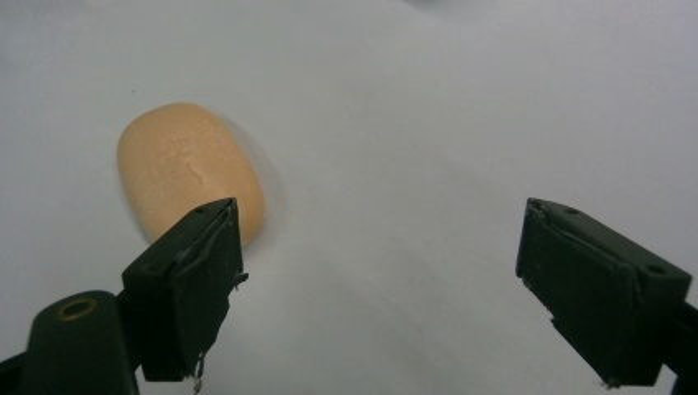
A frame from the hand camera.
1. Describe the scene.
A smooth, pale orange oval object lies on a plain, light grey-white surface, toward the left. Two dark, worn gripper fingers reach in from the lower left and lower right, with an open gap between them. The left finger overlaps part of the oval object in the view.
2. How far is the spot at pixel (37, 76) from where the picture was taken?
21.7 cm
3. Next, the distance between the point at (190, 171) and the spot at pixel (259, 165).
4.3 cm
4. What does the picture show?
An open gripper with dark fingers is seen over a pale surface with a rounded, light orange object on it.
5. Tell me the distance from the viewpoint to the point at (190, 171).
16.4 cm
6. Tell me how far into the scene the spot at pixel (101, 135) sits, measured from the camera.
20.3 cm
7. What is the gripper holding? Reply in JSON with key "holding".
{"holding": null}
